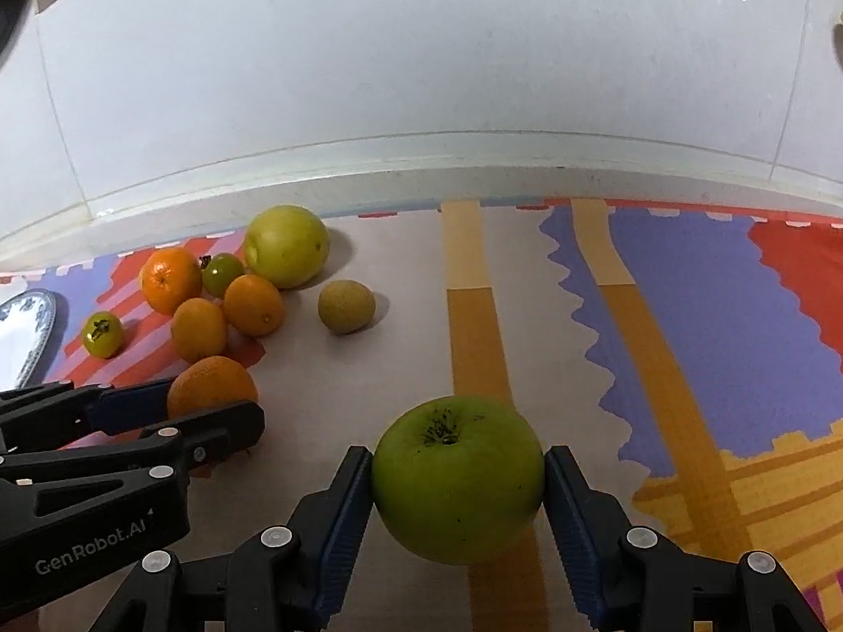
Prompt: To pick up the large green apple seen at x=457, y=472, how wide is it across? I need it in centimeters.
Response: Approximately 4.3 centimeters.

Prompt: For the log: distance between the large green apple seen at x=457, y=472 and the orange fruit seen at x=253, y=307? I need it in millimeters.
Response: Looks like 151 millimeters.

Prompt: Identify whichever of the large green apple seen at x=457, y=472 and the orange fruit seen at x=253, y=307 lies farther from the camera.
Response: The more distant is the orange fruit.

